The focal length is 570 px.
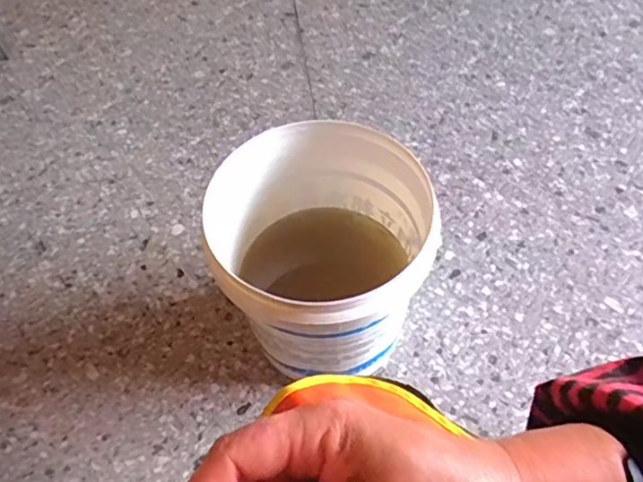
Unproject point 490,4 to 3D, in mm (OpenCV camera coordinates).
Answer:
(407, -570, 1376)

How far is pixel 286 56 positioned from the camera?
1.275 metres

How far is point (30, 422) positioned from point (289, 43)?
3.020 feet

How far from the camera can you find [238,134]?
1149 mm

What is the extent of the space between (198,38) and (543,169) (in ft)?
2.666

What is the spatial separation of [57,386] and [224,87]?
27.04 inches

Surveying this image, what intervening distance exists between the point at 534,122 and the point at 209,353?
0.771 metres

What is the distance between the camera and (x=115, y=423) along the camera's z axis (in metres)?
0.834

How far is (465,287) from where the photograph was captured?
93.9 centimetres

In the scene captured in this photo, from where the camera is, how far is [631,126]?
1.122m

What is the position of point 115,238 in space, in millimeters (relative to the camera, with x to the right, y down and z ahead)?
(-367, -4, 1018)

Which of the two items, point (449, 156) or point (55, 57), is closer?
point (449, 156)

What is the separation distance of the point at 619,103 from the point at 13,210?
1.199m

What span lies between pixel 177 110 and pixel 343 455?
3.574ft

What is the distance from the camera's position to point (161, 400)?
85.1 centimetres

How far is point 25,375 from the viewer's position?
0.879 meters

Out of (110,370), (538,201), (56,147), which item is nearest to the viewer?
(110,370)

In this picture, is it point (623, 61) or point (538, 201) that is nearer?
point (538, 201)

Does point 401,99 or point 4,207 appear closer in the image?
point 4,207

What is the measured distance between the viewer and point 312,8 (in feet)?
4.507

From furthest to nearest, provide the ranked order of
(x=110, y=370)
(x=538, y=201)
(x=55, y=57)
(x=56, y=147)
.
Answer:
(x=55, y=57) > (x=56, y=147) > (x=538, y=201) > (x=110, y=370)

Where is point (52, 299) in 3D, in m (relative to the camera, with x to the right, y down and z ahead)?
(-0.447, 0.098, 0.951)

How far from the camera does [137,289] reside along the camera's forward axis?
96.0cm
